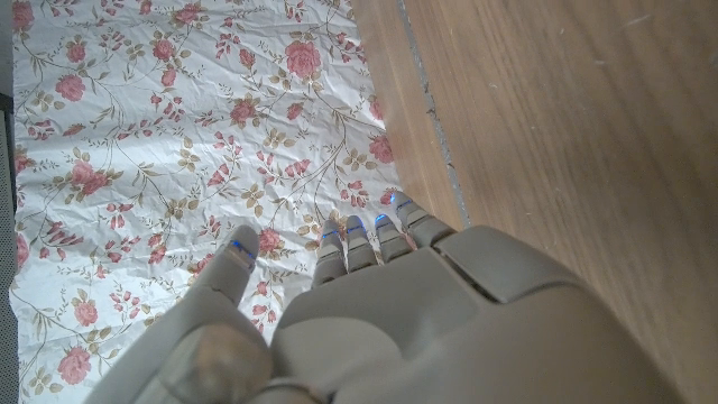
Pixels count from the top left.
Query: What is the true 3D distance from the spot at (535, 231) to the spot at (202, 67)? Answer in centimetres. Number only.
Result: 70.1
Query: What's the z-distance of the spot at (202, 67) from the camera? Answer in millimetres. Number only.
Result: 581
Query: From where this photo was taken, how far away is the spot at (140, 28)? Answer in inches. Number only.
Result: 23.6
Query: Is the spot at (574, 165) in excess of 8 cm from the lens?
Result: yes
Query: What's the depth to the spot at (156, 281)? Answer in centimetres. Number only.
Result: 49.0
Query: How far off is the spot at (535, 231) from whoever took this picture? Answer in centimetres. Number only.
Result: 16.3
